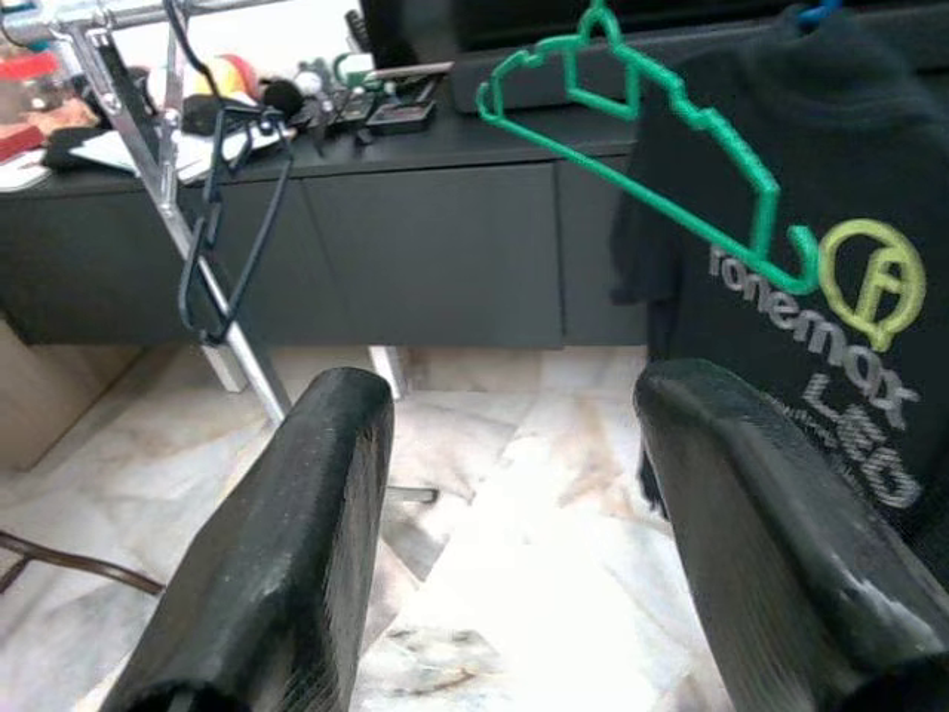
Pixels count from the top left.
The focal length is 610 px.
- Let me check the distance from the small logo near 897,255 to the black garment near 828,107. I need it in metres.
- approx 0.094 metres
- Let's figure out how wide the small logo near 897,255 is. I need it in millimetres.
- It's about 72 millimetres across.
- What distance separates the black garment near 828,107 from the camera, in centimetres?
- I'd say 34.6 centimetres.
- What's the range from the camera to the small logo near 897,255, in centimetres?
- It's roughly 33.9 centimetres from the lens.
